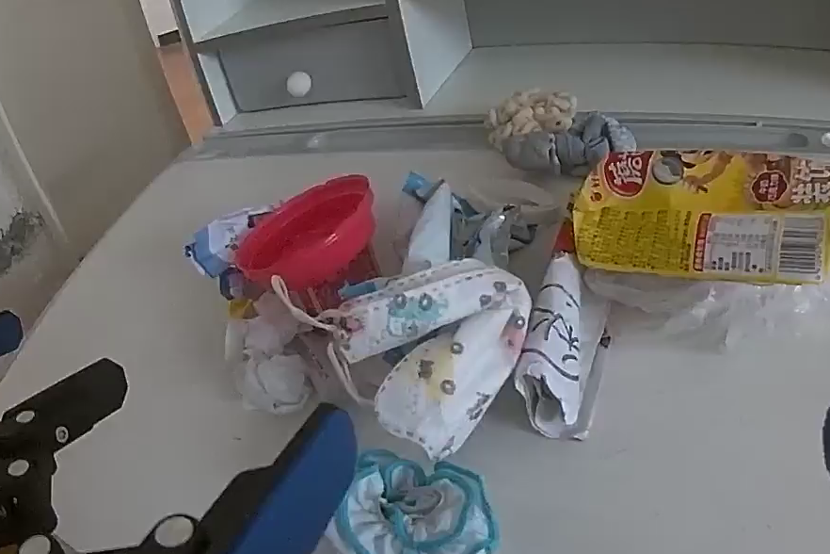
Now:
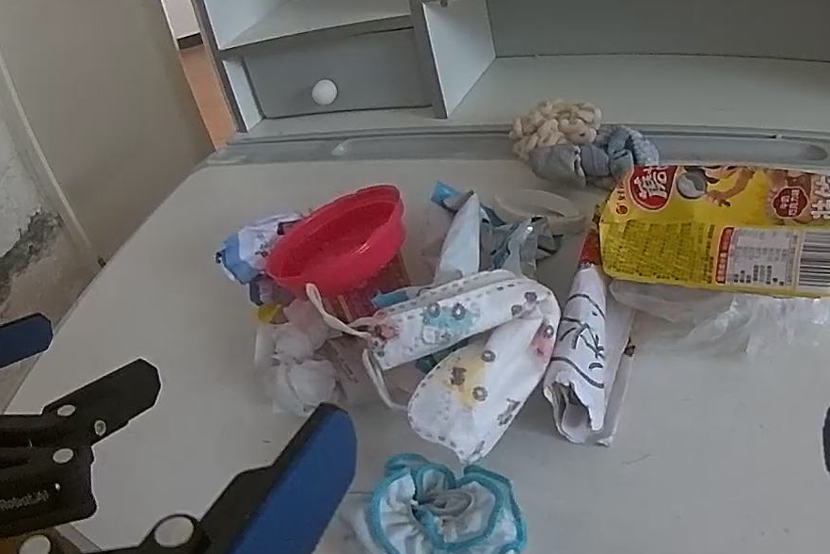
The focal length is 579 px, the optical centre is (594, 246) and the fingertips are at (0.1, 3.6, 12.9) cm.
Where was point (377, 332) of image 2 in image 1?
[343, 324]
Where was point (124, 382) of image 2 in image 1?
[91, 383]
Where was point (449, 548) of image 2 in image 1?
[419, 548]
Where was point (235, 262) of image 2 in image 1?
[205, 256]
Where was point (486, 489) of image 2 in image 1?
[457, 486]
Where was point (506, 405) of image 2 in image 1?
[476, 399]
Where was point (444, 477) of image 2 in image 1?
[414, 474]
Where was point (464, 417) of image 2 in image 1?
[433, 412]
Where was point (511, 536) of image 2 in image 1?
[482, 535]
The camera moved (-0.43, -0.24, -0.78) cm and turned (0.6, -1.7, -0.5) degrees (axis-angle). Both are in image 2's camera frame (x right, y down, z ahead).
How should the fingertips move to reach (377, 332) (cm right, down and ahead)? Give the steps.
Match in image 1: (343, 324)
Lens distortion: too large to triangulate
Estimated depth ≈ 21.1 cm
Right of the camera ≈ -8.4 cm
Down from the camera ≈ 3.3 cm
From the fingertips = (right, down, depth) - fingertips = (-8.4, 3.3, 21.1) - (0.1, 3.6, 12.9) = (-8.5, -0.3, 8.2) cm
Between the fingers? no
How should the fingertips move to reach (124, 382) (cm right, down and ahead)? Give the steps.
Match in image 1: (91, 383)
Lens distortion: too large to triangulate
Estimated depth ≈ 14.7 cm
Right of the camera ≈ -16.3 cm
Down from the camera ≈ 4.7 cm
From the fingertips = (right, down, depth) - fingertips = (-16.3, 4.7, 14.7) - (0.1, 3.6, 12.9) = (-16.4, 1.1, 1.8) cm
Between the fingers? no
